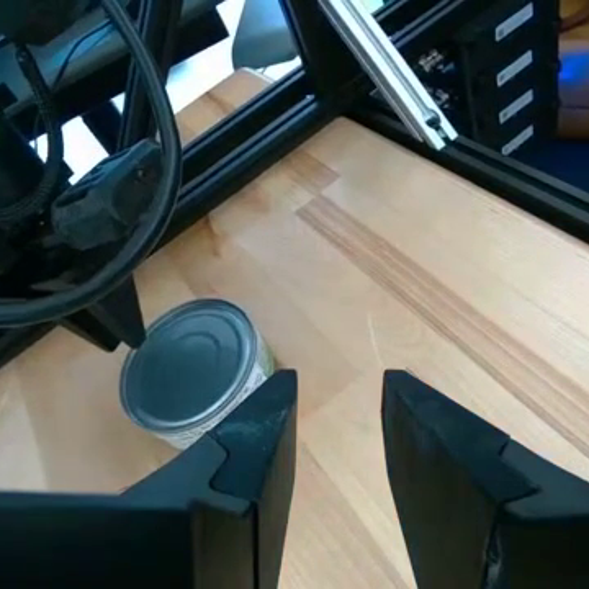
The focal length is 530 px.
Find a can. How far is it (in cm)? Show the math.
Location: (198, 365)
Endpoints: (133, 421), (247, 317)
Span in the image = sqrt((247 - 133)^2 + (421 - 317)^2) = 154 px
True span ≈ 8.3 cm
Distance from the camera = focal length * true span / span in the image = 530 * 8.3 / 154 = 28.6 cm
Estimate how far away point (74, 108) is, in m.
0.57
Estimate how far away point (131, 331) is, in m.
0.29
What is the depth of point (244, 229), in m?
0.39
